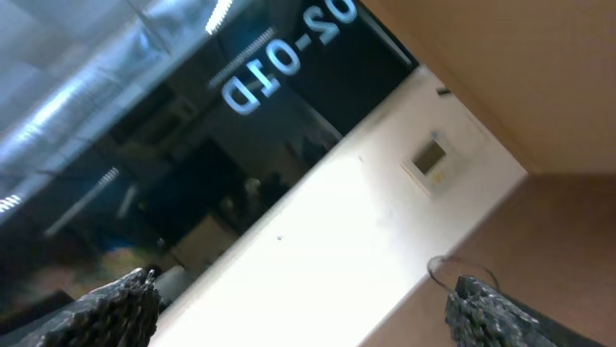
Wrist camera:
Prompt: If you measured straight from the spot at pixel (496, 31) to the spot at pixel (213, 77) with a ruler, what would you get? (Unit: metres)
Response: 0.631 m

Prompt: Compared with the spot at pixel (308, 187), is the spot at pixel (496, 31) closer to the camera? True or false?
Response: True

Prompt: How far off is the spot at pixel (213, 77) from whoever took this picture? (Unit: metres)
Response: 0.801 m

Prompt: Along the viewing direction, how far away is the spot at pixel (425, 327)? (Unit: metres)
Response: 0.657 m

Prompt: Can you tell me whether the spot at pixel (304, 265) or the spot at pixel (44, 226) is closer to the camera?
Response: The spot at pixel (304, 265)

